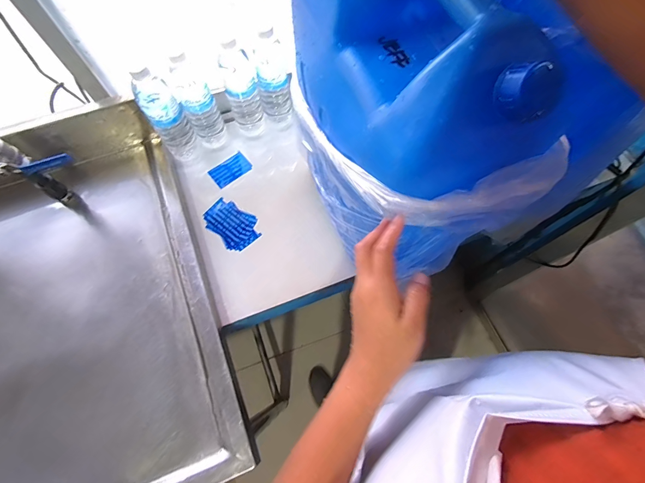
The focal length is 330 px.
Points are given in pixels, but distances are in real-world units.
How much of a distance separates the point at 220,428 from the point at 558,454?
42.4 centimetres

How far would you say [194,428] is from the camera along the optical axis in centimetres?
48.8

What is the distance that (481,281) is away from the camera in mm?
1304

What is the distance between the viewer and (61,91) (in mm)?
580

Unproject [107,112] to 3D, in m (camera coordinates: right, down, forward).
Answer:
(-0.375, -0.226, 0.583)

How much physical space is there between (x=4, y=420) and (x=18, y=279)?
0.750ft

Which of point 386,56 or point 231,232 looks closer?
point 386,56

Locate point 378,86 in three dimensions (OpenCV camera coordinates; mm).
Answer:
(51, -139, 300)

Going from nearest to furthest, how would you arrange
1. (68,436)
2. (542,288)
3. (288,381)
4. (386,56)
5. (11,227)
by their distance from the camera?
(386,56)
(68,436)
(11,227)
(288,381)
(542,288)

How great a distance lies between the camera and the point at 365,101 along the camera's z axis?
12.16 inches

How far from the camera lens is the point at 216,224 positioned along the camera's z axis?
24.98 inches

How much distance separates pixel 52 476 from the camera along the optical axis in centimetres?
46.3

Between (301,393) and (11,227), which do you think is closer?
(11,227)

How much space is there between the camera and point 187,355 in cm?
51.3

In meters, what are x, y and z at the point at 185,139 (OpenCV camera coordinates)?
(-0.268, -0.200, 0.654)

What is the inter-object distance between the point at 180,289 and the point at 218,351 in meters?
0.121

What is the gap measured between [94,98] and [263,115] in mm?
300

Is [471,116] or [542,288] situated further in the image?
[542,288]

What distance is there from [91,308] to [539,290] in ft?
5.530

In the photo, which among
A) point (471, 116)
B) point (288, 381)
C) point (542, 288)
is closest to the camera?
point (471, 116)

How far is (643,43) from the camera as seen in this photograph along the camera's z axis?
0.758 ft

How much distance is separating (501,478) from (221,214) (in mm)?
568

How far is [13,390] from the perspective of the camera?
0.506 meters
